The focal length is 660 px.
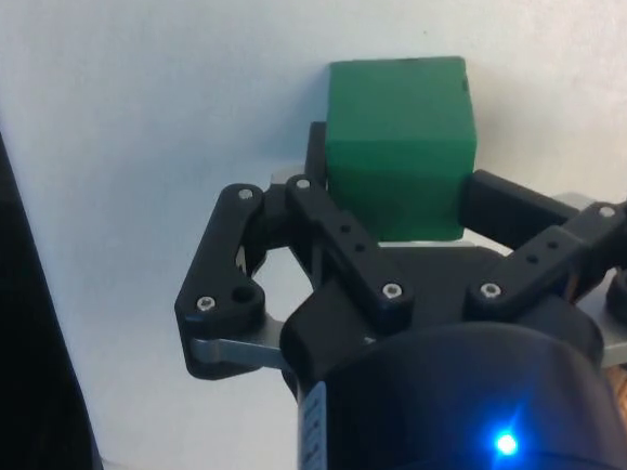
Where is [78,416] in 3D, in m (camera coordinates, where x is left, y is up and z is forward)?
(0.429, -0.331, 1.208)

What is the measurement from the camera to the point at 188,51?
25.3cm

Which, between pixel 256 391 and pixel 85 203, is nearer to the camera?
pixel 85 203

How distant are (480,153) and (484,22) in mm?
60

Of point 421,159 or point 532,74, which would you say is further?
point 532,74

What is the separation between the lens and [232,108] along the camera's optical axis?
27.1 cm

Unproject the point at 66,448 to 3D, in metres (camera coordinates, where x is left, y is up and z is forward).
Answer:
(0.440, -0.381, 1.180)

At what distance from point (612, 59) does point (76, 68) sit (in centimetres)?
20.5

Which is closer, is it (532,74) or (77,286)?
(532,74)

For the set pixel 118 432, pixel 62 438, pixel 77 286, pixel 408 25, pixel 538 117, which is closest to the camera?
pixel 408 25

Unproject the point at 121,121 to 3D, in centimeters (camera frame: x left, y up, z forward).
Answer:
(8.1, 4.8, 27.9)

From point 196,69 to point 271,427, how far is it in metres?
0.277

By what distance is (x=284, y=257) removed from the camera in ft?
1.084

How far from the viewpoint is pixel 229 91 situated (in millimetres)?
265

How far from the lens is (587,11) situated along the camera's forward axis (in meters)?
0.234

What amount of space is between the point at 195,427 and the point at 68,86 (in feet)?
0.893

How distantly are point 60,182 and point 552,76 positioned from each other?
8.56 inches

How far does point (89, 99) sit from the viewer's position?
0.272m

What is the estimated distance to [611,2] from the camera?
0.231 m

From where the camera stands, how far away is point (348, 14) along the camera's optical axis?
0.785 feet

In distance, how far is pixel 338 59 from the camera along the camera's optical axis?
9.92 inches

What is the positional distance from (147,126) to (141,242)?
72 mm

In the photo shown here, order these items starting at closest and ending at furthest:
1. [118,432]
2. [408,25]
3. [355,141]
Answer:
1. [355,141]
2. [408,25]
3. [118,432]
